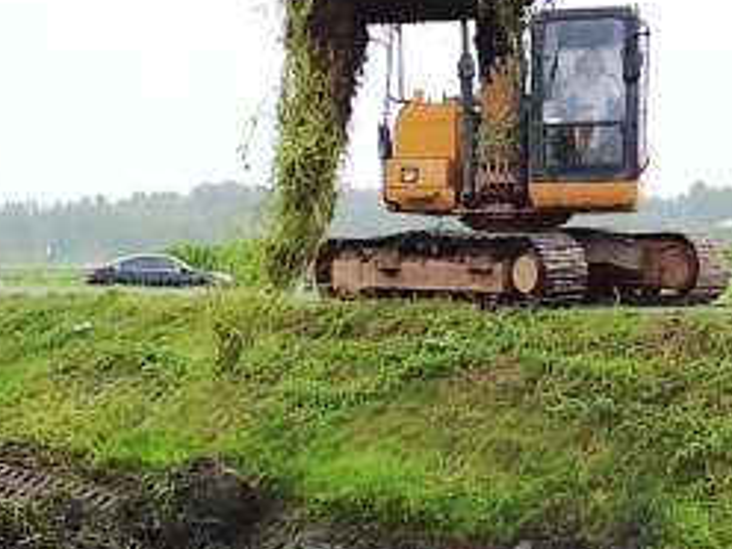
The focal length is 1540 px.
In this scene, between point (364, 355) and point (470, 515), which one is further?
point (364, 355)

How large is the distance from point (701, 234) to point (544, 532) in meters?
7.02

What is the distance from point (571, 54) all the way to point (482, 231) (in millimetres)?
2282

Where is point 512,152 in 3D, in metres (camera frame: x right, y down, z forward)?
(1.51, -1.26, 15.94)

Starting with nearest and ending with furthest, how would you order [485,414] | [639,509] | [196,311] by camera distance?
1. [639,509]
2. [485,414]
3. [196,311]

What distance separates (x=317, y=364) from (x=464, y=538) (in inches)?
177

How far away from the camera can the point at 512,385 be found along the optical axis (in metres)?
12.6

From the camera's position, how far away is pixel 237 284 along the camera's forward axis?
1599cm

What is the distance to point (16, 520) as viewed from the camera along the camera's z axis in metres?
13.9

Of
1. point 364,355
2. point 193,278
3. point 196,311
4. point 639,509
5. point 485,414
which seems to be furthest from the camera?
point 193,278

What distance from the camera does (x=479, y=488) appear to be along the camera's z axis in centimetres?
1126

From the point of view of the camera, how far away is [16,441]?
702 inches

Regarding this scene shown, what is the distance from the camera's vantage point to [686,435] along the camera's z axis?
10561 millimetres

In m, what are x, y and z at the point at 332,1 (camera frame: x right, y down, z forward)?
(-0.31, -2.58, 14.87)

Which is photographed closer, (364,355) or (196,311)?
(364,355)

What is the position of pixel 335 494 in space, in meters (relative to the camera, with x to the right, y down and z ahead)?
(-0.25, 1.76, 12.28)

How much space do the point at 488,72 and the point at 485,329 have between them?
3.15m

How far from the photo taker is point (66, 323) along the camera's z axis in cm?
2172

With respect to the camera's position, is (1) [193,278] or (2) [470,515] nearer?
(2) [470,515]

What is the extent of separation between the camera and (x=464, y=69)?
51.9ft

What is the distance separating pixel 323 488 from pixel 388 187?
4.91m

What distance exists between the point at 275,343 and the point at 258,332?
0.42m

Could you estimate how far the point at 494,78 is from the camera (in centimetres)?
1599
